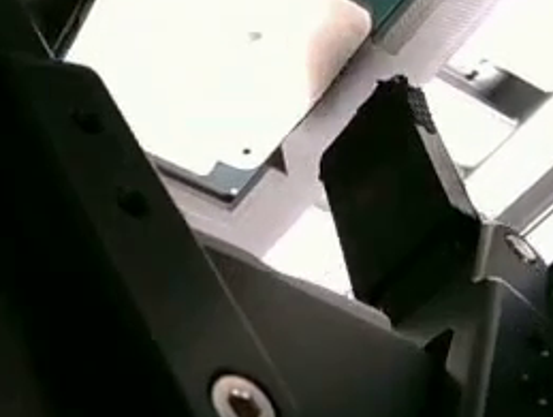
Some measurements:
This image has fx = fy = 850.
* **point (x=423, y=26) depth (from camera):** 6 in.
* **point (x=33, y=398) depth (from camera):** 3 in.
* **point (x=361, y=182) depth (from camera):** 6 in.
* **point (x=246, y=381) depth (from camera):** 3 in.
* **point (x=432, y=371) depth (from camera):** 4 in.
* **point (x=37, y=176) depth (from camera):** 3 in.
